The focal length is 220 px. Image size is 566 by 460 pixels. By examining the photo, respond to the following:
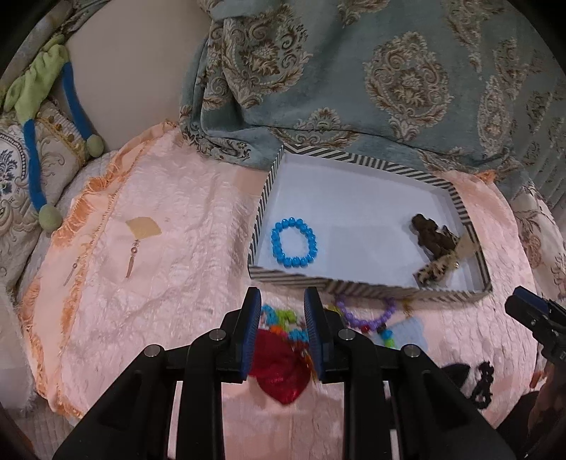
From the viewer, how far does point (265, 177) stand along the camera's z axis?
0.347 meters

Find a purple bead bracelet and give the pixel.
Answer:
(368, 316)

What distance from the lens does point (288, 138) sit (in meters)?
0.390

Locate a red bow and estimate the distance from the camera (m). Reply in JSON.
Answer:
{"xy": [279, 368], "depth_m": 0.165}

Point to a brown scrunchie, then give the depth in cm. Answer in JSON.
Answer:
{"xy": [429, 235], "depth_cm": 25.9}

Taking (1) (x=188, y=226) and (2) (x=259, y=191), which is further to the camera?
(2) (x=259, y=191)

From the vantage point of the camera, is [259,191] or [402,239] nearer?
[402,239]

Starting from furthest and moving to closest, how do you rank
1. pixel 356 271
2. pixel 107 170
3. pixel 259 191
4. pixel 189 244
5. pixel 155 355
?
pixel 107 170
pixel 259 191
pixel 189 244
pixel 356 271
pixel 155 355

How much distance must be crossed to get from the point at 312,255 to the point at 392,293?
102 millimetres

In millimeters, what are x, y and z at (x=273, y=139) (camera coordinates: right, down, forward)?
(-19, -181, 374)

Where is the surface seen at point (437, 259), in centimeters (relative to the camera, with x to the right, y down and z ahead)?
(21.3, 3.0, 24.5)

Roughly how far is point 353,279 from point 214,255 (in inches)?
6.41

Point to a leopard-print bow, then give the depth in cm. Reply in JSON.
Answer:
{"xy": [440, 265], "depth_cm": 21.5}

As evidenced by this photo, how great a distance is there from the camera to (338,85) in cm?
33.1

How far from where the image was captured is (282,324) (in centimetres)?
20.5

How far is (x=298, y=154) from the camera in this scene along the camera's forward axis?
1.127 ft

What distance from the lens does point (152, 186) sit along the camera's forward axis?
1.052ft

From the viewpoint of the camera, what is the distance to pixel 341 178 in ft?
1.113

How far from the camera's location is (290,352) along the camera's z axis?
0.563 feet

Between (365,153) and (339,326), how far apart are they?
365 millimetres

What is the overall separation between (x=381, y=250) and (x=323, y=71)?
1.099 ft

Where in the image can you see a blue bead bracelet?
(293, 247)
